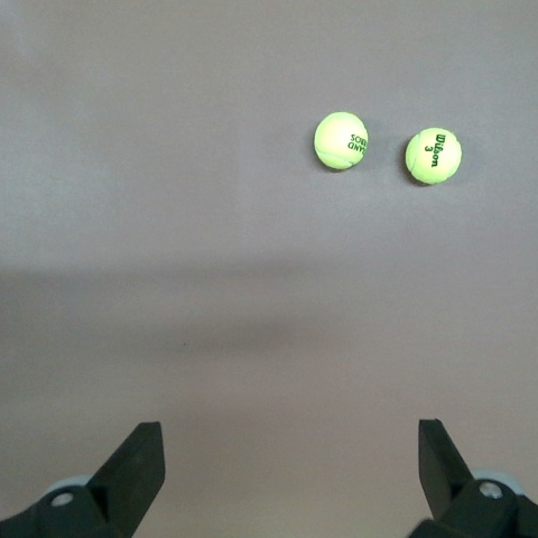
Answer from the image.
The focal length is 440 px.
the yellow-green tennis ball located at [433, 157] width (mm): 67
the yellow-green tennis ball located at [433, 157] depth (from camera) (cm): 52.8
